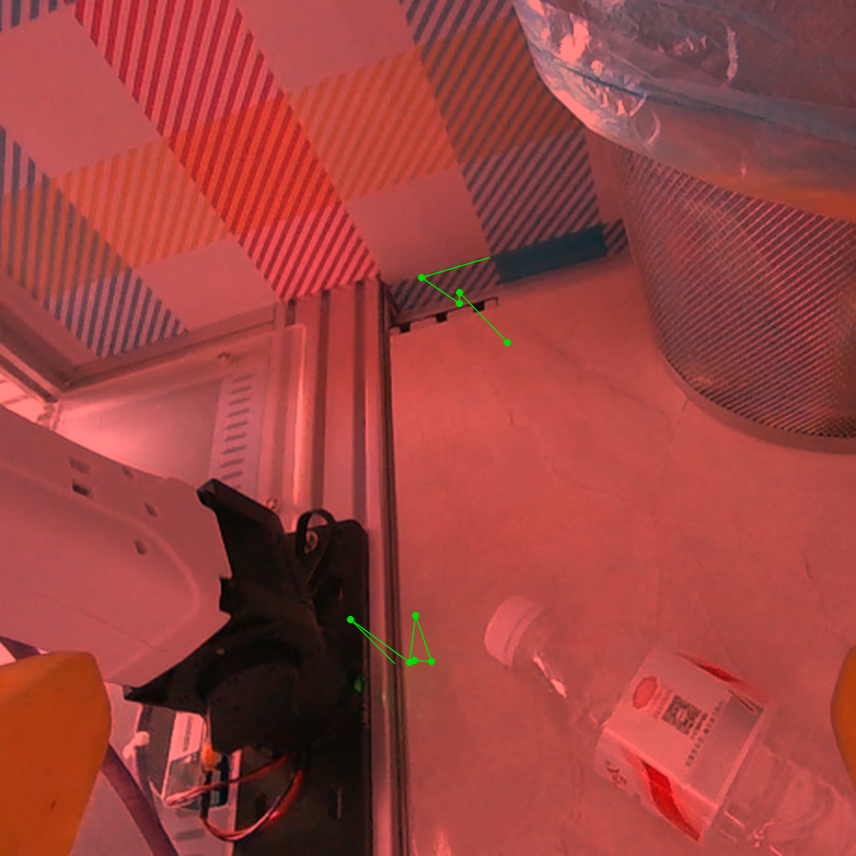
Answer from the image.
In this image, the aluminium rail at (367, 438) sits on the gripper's left.
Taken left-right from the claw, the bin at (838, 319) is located 154 millimetres to the right.
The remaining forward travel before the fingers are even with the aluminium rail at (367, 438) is 360 millimetres.
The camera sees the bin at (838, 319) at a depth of 298 millimetres.
